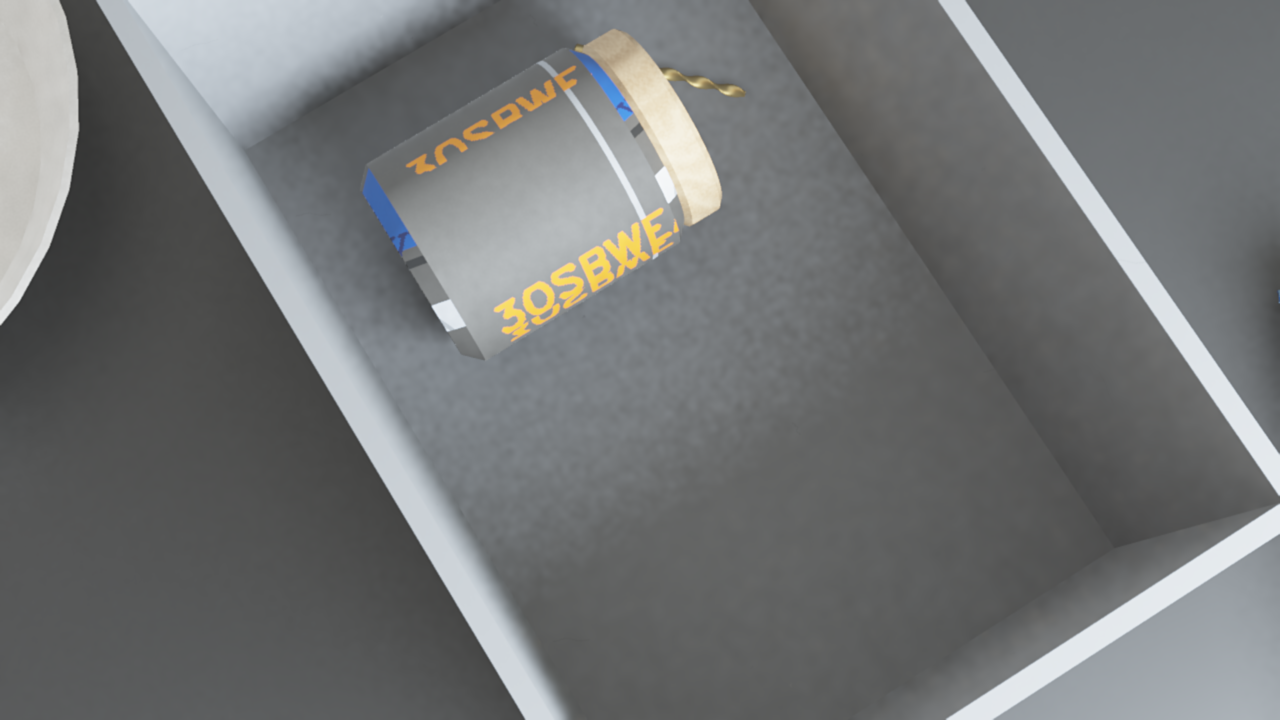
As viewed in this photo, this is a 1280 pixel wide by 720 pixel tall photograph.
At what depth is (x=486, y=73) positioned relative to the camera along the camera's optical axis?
2.123ft

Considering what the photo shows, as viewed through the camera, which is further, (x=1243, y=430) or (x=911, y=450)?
(x=911, y=450)

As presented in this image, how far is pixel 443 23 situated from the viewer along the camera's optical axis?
64.1cm

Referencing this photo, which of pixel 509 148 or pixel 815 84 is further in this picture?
pixel 815 84

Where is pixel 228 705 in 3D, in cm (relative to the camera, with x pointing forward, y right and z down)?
(61.0, -14.3, 12.0)

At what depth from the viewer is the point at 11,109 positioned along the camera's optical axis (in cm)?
64.5

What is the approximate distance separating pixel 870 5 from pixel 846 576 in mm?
202

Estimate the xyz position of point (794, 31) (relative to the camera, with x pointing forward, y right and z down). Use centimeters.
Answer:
(61.9, 5.5, -11.6)

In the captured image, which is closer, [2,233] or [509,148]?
[509,148]

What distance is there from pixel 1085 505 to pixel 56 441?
1.202 feet

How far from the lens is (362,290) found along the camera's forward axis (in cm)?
63.3

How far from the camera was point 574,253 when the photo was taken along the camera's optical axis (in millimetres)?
569

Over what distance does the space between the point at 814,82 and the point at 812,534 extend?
6.39 inches

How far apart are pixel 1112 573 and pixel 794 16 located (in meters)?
0.22

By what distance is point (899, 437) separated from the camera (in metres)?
0.62

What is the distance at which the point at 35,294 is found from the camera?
636 mm

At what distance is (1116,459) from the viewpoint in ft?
1.83
